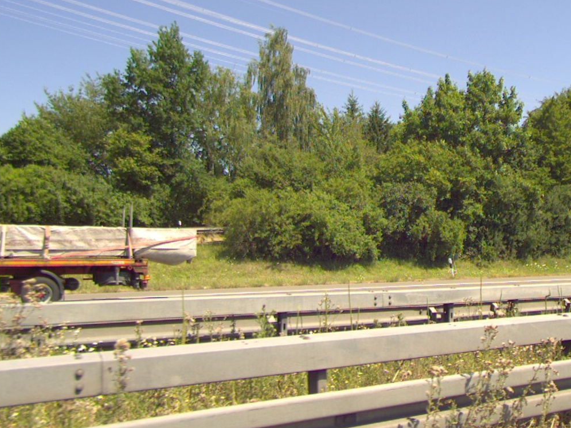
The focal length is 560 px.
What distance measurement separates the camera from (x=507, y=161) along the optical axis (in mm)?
37297

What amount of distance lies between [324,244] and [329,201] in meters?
2.28

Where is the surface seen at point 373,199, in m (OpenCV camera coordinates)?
(4.91, -0.79, 31.02)

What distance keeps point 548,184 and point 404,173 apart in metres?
10.3

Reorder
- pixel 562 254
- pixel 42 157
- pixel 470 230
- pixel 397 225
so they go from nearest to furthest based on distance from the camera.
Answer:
pixel 397 225, pixel 470 230, pixel 562 254, pixel 42 157

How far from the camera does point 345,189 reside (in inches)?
1282

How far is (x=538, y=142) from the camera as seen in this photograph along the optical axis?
123 feet

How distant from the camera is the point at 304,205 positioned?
28.1 meters

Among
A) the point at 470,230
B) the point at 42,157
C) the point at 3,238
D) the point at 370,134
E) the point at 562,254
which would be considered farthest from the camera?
the point at 370,134

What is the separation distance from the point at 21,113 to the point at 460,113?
32.3 metres

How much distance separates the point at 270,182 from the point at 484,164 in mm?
13711

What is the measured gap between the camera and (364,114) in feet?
209

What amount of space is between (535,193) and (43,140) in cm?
3453

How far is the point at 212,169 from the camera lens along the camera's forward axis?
50.3 meters

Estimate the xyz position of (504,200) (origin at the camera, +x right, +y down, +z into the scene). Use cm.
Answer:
(1367, -84, 3374)

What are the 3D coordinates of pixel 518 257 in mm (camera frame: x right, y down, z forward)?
(14765, 2641, 34112)

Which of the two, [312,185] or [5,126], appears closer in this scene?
[312,185]

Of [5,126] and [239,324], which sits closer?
[239,324]

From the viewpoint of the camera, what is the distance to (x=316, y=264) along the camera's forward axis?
93.0 ft

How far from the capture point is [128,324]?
17.0 ft

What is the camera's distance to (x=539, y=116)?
131 ft

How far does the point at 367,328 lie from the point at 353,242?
23755 mm
